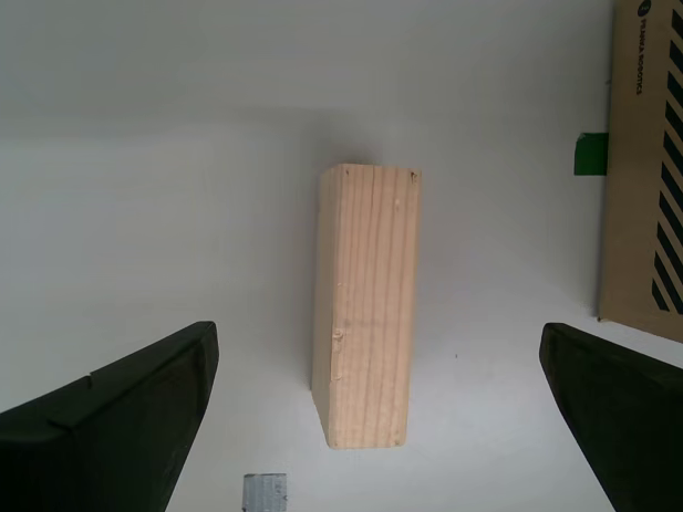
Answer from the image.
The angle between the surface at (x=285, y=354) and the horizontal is 0 deg.
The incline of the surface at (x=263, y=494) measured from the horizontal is 1 deg.
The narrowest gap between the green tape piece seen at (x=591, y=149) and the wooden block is 128 millimeters.
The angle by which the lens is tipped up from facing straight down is 11 deg.
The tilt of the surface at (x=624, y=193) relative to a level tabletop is 90 deg.
